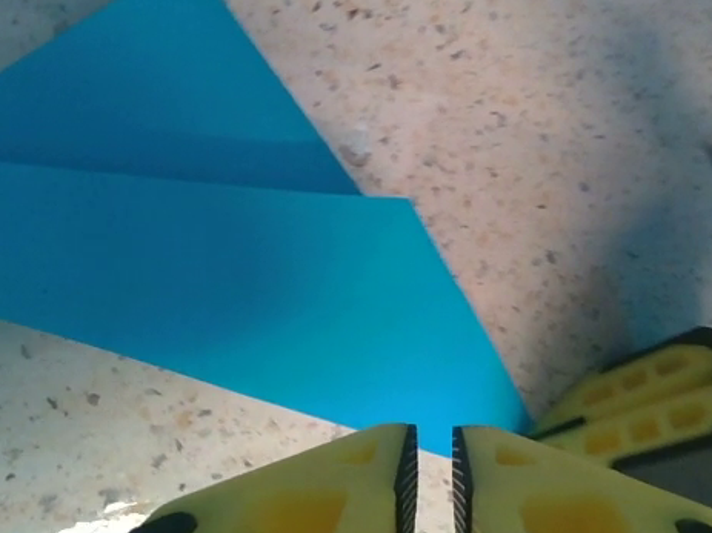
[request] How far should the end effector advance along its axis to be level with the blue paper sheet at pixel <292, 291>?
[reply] 0.043 m
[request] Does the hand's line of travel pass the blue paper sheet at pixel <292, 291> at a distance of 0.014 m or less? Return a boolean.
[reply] False
